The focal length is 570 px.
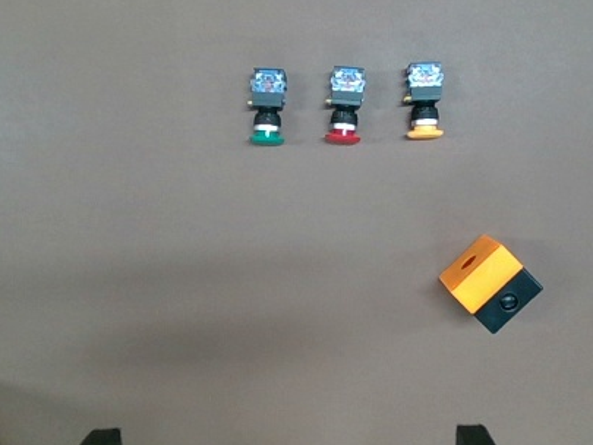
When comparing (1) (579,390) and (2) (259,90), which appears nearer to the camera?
(2) (259,90)

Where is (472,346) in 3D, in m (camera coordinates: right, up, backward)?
(0.208, -0.146, -0.656)

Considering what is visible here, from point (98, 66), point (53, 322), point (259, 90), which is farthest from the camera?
point (53, 322)

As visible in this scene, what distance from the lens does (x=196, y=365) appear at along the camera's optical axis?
0.681 metres

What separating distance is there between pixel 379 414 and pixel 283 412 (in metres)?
0.117

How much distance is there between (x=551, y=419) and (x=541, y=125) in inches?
13.83

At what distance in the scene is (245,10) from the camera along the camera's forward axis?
0.625 m

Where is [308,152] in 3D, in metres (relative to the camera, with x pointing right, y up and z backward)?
(0.014, 0.078, -0.640)

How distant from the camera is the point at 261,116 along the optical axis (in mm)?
615

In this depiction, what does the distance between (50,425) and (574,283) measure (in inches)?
25.63

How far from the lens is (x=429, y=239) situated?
2.107ft

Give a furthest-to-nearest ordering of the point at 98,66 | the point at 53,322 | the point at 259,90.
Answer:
1. the point at 53,322
2. the point at 98,66
3. the point at 259,90

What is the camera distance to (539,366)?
0.654 metres

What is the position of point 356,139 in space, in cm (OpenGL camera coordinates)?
(6.6, 9.0, -61.5)

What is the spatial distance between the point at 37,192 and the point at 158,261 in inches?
6.29

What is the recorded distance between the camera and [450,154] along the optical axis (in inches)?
24.76

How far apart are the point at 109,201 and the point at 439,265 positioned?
1.271 ft

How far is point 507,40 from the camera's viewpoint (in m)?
0.609

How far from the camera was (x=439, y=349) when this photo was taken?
2.161 feet

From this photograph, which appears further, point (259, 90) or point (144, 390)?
point (144, 390)

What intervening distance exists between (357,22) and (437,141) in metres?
0.156

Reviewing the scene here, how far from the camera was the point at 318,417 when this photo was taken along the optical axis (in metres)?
0.681
